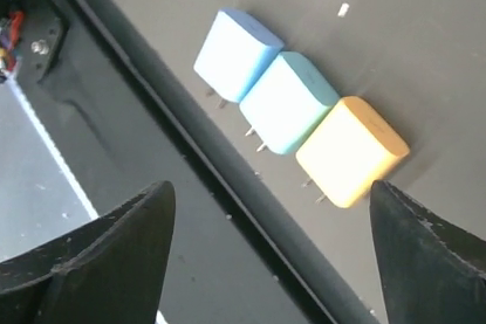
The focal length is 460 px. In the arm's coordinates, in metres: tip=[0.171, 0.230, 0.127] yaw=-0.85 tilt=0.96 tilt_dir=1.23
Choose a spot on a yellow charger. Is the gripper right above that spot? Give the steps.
Yellow charger: pixel (355, 147)
Going straight down, the gripper lands at: (380, 157)
Error right in the picture ≈ -0.013 m
Error up in the picture ≈ 0.003 m
Picture right, in the arm's axes = (cos(yaw), sin(yaw)) = (cos(-0.85), sin(-0.85)) = (0.660, -0.751)
Picture up, in the arm's axes = (-sin(yaw), cos(yaw)) = (0.751, 0.660)
Move = error right · picture right + error up · picture up = -0.013 · (0.660, -0.751) + 0.003 · (0.751, 0.660) = (-0.006, 0.012) m
Target = tip + move = (0.171, 0.230) + (-0.006, 0.012) = (0.165, 0.242) m
Distance to move = √((-0.006)² + 0.012²) = 0.013 m
Lined up (within 0.02 m)? 0.013 < 0.02, so yes
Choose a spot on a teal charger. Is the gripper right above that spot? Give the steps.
Teal charger: pixel (292, 97)
Going straight down, the gripper lands at: (380, 157)
Error right in the picture ≈ -0.051 m
Error up in the picture ≈ 0.028 m
Picture right, in the arm's axes = (cos(yaw), sin(yaw)) = (cos(-0.85), sin(-0.85)) = (0.660, -0.751)
Picture up, in the arm's axes = (-sin(yaw), cos(yaw)) = (0.751, 0.660)
Move = error right · picture right + error up · picture up = -0.051 · (0.660, -0.751) + 0.028 · (0.751, 0.660) = (-0.013, 0.057) m
Target = tip + move = (0.171, 0.230) + (-0.013, 0.057) = (0.158, 0.287) m
Distance to move = √((-0.013)² + 0.057²) = 0.058 m
Lined up (within 0.02 m)? 0.058 ≥ 0.02, so no
